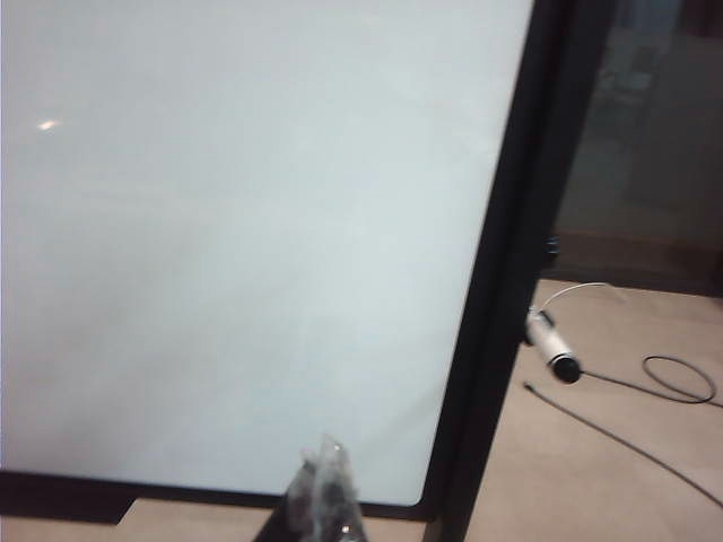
The sideways correction needed to align the end effector with the whiteboard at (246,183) is 6.2 centimetres to the left.
Depth-wise, along the approach, the whiteboard lies in front of the fingers by 20.4 centimetres.
